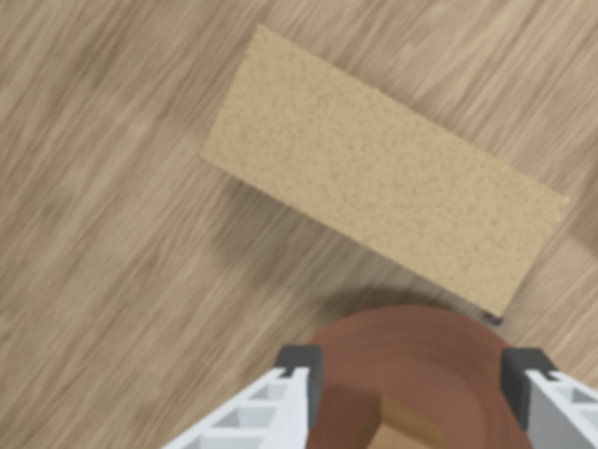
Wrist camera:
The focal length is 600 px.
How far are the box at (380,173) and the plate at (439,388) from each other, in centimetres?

17.7 centimeters

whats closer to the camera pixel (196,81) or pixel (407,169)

Pixel (407,169)

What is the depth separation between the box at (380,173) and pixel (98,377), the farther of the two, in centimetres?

12.2 centimeters

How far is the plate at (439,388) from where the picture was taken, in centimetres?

40.8 centimeters

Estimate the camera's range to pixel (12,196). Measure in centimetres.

43.6 centimeters

